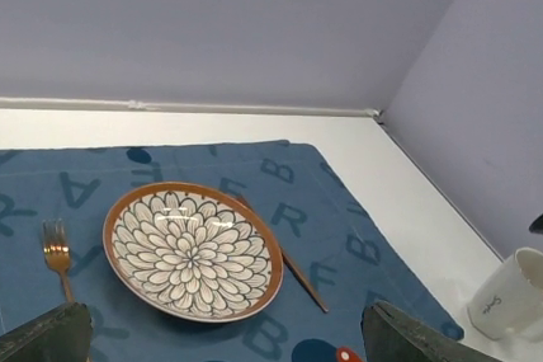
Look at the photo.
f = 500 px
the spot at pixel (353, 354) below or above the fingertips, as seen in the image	below
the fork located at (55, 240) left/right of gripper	left
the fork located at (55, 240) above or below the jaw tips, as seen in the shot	above
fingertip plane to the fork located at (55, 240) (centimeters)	26.3
